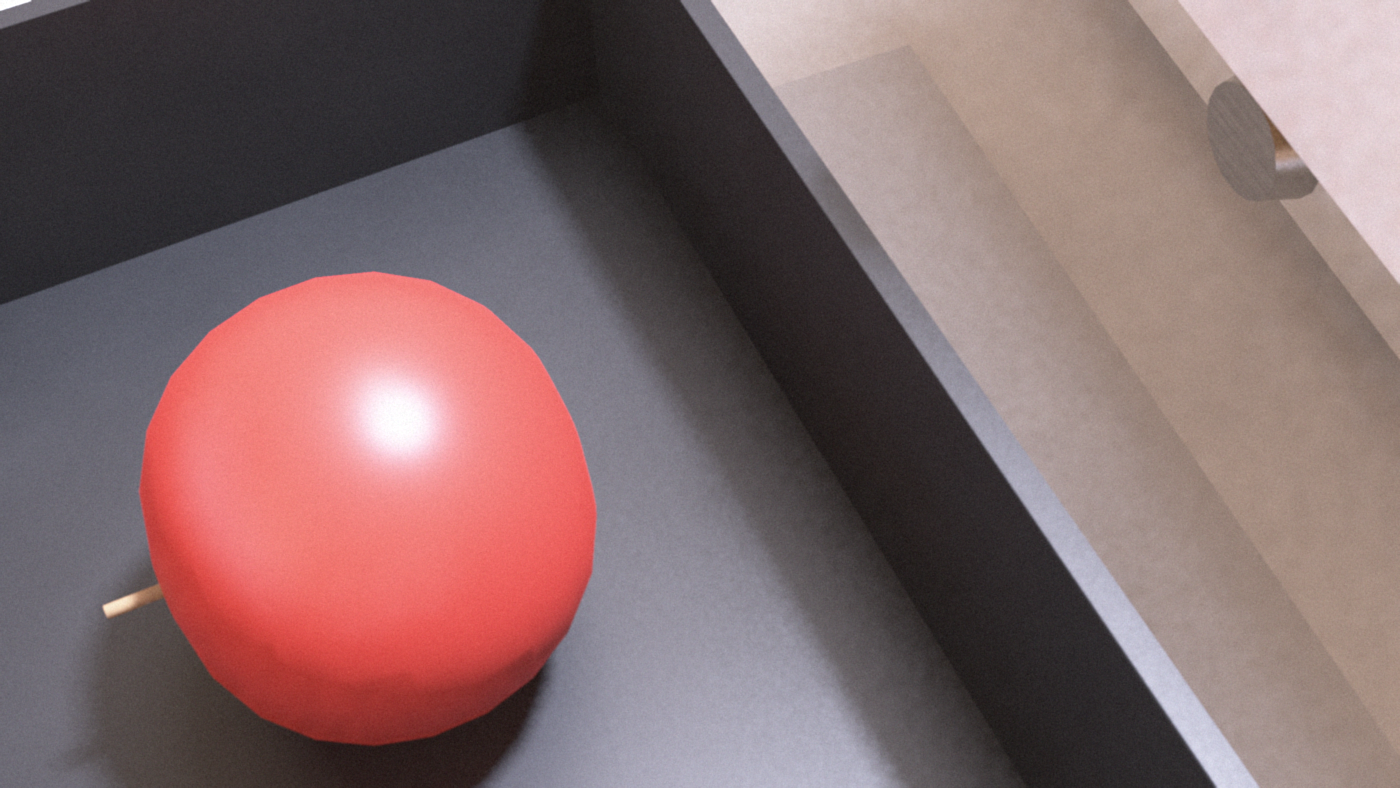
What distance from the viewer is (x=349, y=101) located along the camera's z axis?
41.1 cm

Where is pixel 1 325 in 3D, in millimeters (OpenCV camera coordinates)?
(-153, -15, 408)

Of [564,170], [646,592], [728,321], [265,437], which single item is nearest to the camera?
[265,437]

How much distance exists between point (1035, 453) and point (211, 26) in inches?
7.46

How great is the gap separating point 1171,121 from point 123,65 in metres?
0.235

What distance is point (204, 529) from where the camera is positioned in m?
0.294

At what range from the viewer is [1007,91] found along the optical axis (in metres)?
0.445

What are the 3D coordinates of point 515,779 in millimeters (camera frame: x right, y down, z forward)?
(-34, 71, 342)

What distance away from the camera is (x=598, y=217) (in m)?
0.421

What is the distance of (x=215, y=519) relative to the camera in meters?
0.293

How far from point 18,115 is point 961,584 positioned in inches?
8.22

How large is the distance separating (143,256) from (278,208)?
0.104 feet

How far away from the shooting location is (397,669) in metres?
0.297

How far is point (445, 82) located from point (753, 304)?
9.1 centimetres

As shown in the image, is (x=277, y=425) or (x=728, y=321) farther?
(x=728, y=321)

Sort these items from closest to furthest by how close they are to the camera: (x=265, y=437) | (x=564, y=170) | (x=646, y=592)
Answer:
(x=265, y=437), (x=646, y=592), (x=564, y=170)

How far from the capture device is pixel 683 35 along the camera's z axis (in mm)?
364

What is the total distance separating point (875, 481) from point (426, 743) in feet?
0.320

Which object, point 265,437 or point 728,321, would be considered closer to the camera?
point 265,437

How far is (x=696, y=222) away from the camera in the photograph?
1.331ft

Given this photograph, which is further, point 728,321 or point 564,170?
point 564,170

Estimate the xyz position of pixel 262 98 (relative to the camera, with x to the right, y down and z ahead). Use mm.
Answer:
(-94, -63, 399)

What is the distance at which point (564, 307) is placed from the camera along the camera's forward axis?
40.7 centimetres
